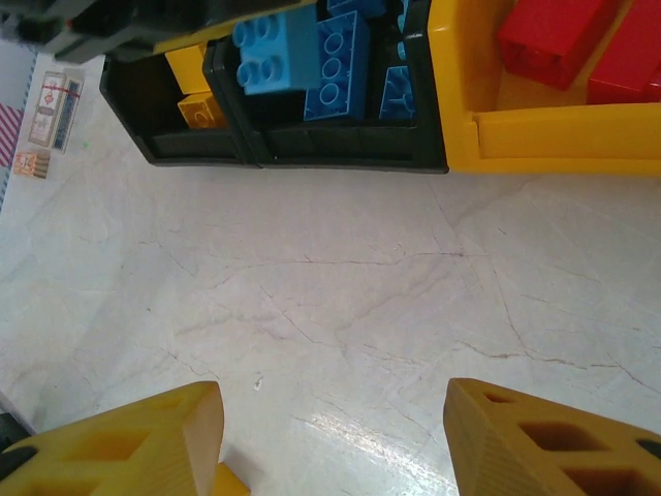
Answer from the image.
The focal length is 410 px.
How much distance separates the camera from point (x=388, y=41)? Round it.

10 inches

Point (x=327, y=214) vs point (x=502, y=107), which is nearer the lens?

point (x=502, y=107)

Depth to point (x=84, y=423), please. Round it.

3 inches

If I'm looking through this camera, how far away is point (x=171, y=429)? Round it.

3 inches

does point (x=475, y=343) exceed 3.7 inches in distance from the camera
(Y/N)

Y

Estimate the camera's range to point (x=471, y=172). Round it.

7 inches

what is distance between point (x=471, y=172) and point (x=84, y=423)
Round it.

7 inches

